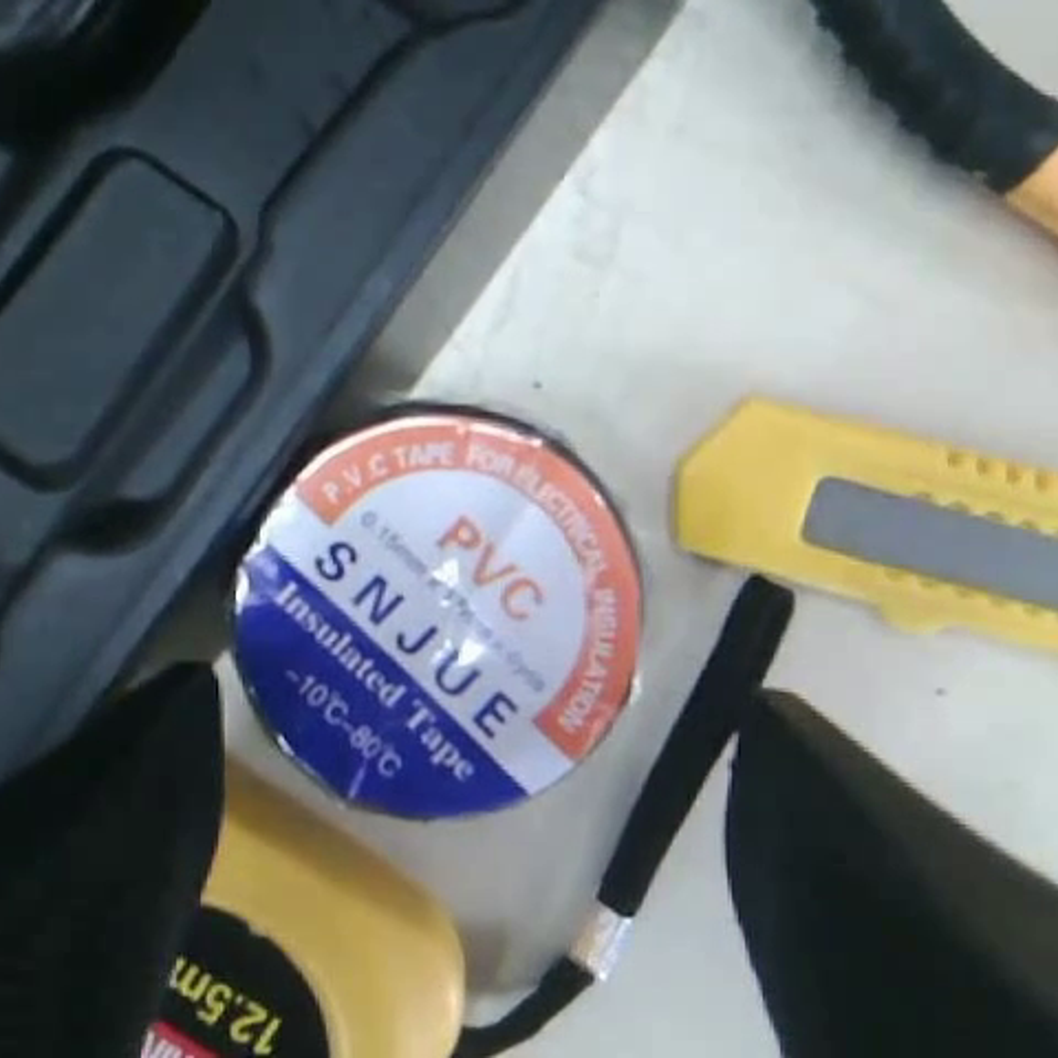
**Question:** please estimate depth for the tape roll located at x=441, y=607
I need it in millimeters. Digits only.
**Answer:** 132

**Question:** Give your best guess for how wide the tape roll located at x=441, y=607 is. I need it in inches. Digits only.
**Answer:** 2.0

